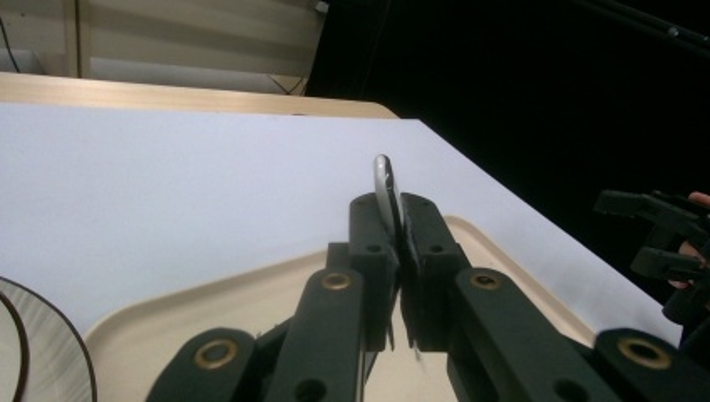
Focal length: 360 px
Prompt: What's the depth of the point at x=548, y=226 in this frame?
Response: 53.4 cm

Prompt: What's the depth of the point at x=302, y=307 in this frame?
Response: 6.5 cm

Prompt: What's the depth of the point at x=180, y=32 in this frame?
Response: 131.7 cm

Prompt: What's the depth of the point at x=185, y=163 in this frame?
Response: 32.5 cm

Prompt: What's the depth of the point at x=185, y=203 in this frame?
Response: 28.8 cm

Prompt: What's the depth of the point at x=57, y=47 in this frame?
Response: 111.4 cm

